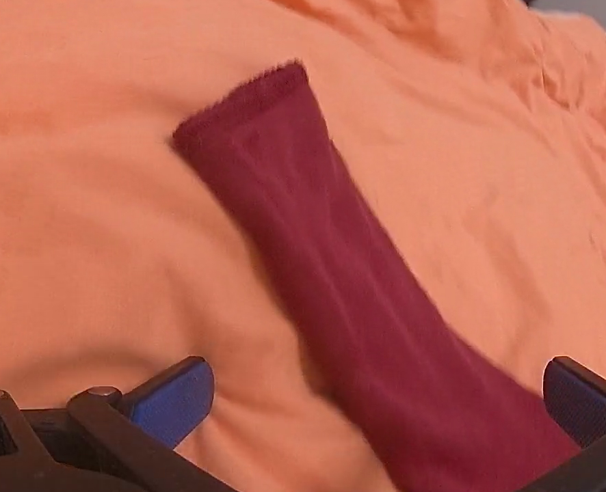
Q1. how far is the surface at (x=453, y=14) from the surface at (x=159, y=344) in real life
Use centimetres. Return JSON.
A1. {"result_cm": 49.4}

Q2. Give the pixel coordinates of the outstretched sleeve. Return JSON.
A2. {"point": [305, 219]}

